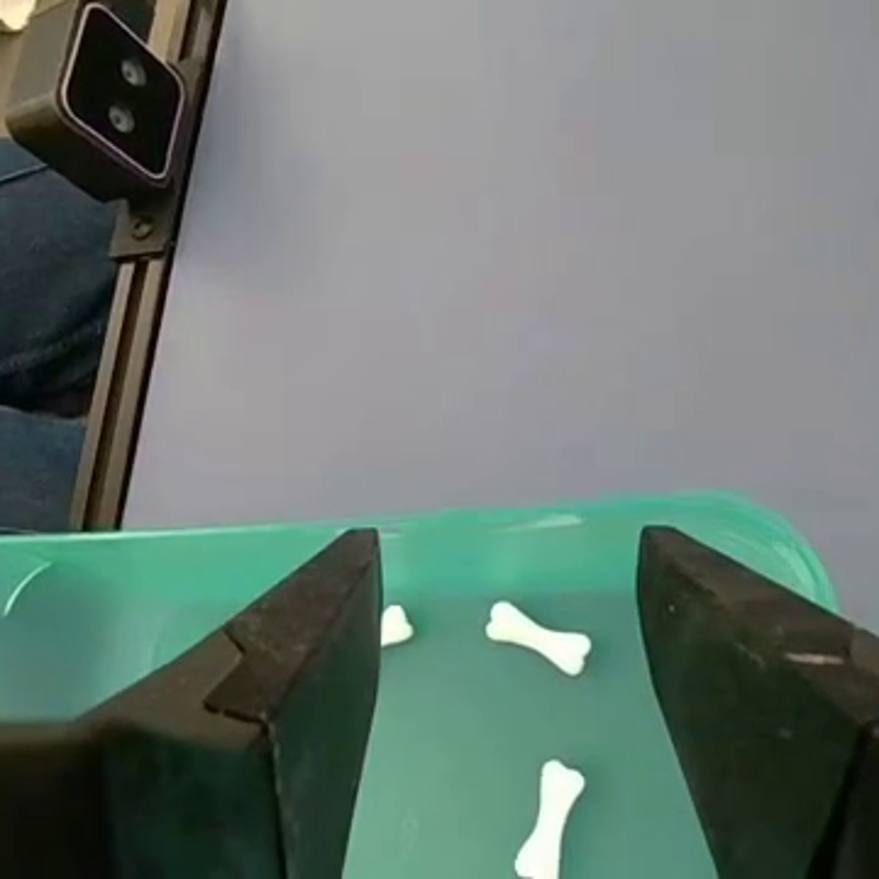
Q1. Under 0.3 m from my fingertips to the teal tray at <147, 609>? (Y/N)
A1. Y.

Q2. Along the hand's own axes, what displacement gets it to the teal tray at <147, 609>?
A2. 0.093 m to the left, 0.070 m down, 0.100 m forward.

